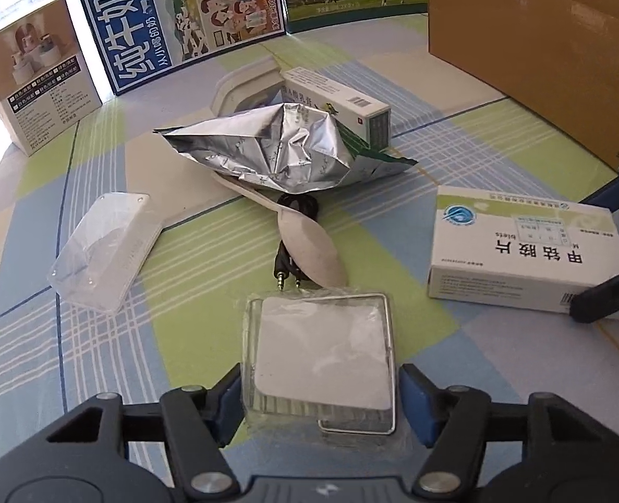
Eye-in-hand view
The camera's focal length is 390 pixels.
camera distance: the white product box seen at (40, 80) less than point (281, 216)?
no
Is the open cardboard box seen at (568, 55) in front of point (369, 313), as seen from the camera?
no
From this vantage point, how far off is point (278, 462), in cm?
15.6 centimetres
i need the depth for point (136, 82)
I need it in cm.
48.9 centimetres
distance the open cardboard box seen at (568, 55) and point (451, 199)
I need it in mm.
201 millimetres
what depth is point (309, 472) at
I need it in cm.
15.1 centimetres
